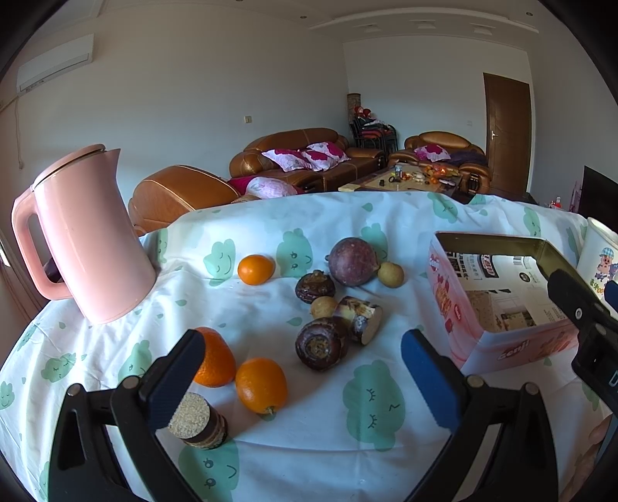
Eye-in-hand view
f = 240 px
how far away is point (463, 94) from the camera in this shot approximately 2.49 metres
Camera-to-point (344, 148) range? approximately 3.30 metres
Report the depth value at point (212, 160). approximately 2.27 metres
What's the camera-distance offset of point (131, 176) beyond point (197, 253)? approximately 1.35 metres
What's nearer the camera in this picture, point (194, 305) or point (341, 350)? point (341, 350)
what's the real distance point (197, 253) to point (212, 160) approximately 2.41 metres
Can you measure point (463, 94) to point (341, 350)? approximately 4.62 metres
